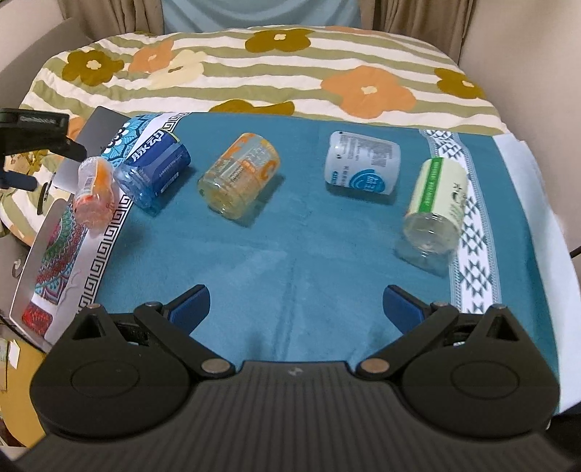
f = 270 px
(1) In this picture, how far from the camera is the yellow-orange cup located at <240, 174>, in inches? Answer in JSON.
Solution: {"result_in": 10.1}
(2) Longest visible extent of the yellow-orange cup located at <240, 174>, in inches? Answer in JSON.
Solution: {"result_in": 3.8}
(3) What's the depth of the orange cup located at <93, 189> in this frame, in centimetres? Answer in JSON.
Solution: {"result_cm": 26.1}
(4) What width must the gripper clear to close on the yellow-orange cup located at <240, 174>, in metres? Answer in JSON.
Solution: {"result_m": 0.056}
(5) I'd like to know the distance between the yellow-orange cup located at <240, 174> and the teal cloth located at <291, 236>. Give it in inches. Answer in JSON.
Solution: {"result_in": 3.2}
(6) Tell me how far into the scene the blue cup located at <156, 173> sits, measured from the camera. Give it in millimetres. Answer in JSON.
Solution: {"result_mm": 278}
